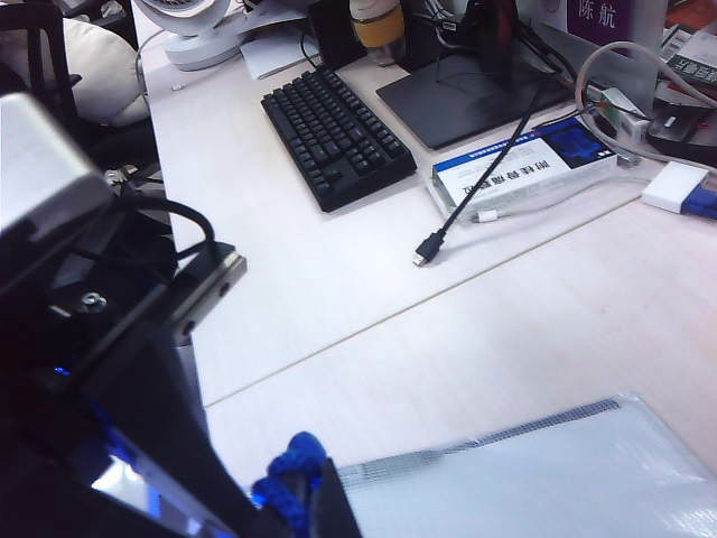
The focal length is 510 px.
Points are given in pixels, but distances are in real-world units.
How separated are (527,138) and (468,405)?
35.7 cm

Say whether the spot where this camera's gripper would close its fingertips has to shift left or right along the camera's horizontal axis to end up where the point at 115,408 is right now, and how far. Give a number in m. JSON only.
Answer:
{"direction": "left", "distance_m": 0.057}

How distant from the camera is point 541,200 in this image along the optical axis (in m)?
0.571

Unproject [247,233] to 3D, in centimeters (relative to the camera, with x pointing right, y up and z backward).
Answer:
(-15.5, 4.4, -66.9)

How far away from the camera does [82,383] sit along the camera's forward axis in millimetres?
135

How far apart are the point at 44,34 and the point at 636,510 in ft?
4.369

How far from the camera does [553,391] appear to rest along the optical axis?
41.3 cm

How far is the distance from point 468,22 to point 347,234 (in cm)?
41.2

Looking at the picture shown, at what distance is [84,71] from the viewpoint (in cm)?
165.5

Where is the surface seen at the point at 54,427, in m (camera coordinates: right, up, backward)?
(-0.086, -0.044, -0.141)

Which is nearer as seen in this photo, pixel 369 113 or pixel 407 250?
pixel 407 250

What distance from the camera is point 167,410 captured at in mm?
142

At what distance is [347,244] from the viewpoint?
60.4 centimetres

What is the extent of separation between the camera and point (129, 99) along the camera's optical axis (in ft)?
5.695

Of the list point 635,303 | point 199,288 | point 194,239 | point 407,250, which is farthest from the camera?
point 194,239

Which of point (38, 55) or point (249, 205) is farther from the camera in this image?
point (38, 55)

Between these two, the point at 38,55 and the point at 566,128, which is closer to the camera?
the point at 566,128

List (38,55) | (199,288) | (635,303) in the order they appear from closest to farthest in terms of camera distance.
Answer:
(199,288) → (635,303) → (38,55)

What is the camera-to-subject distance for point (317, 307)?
54.3 centimetres

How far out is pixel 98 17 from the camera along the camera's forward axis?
7.726ft

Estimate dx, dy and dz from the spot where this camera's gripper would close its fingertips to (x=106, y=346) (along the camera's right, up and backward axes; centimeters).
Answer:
(-6.3, 1.5, -4.7)

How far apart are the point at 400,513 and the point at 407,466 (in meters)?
0.035

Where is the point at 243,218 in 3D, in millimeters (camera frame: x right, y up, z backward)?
(-166, 68, -699)

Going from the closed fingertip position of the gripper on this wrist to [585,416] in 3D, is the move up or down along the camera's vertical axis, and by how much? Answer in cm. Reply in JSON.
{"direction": "down", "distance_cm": 7.7}

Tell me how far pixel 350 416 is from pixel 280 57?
0.864 metres

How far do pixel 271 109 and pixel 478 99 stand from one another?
1.120ft

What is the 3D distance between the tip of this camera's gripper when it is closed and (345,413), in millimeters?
361
